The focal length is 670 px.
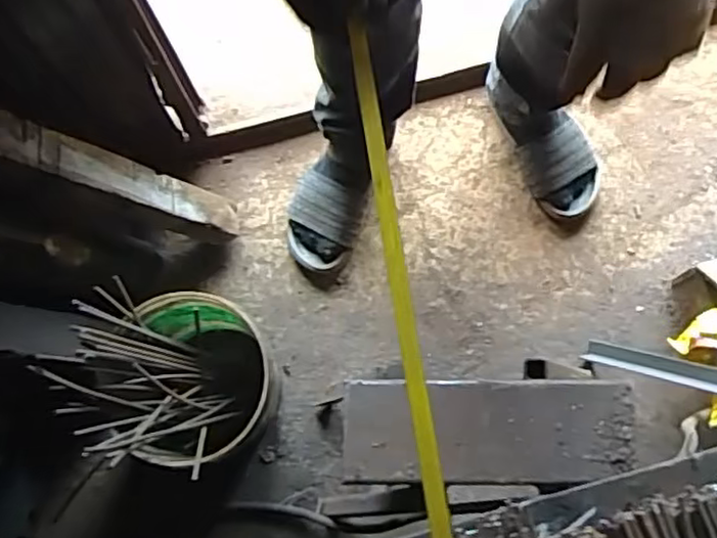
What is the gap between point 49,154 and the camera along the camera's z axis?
0.726 meters

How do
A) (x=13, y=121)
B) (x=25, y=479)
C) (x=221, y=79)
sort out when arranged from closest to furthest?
(x=13, y=121) < (x=25, y=479) < (x=221, y=79)

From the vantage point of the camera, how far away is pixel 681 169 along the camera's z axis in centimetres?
100.7

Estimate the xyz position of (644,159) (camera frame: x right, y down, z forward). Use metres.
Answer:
(0.433, -0.166, 1.007)

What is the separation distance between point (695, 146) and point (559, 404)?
58.5 cm

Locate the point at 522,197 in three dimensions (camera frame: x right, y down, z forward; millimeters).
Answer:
(243, -105, 991)

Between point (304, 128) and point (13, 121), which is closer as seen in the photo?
point (13, 121)

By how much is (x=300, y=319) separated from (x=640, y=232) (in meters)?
0.513

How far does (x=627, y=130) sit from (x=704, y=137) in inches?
4.68

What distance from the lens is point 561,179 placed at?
95.6cm

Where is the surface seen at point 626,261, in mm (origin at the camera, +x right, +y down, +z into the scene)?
(390, -11, 970)

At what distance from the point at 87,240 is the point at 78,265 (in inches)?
1.46

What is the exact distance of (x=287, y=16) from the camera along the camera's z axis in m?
1.060

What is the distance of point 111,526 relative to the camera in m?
0.875

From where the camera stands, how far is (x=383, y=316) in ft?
3.126

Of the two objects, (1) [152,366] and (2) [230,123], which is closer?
(1) [152,366]

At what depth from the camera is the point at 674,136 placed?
101.8cm

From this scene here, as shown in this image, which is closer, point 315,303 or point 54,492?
point 54,492

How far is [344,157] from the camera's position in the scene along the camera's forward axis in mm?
905

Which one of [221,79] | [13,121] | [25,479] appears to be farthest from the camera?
[221,79]

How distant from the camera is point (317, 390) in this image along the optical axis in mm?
924

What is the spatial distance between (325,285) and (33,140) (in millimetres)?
422

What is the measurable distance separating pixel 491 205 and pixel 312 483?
1.550 ft
